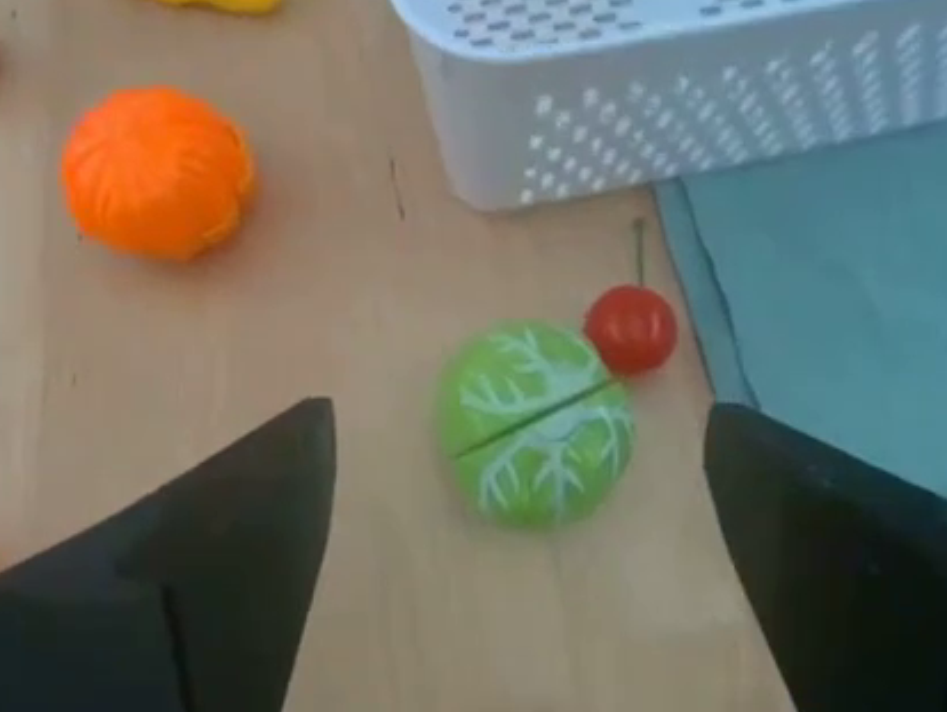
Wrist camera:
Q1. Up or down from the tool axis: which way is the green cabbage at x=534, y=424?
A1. Move down.

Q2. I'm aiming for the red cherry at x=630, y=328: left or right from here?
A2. From what I can see, right.

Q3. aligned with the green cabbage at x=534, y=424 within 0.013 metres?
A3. No.

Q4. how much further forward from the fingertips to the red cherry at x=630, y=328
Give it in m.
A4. Approx. 0.093 metres.

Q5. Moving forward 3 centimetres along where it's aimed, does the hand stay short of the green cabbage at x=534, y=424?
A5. Yes.

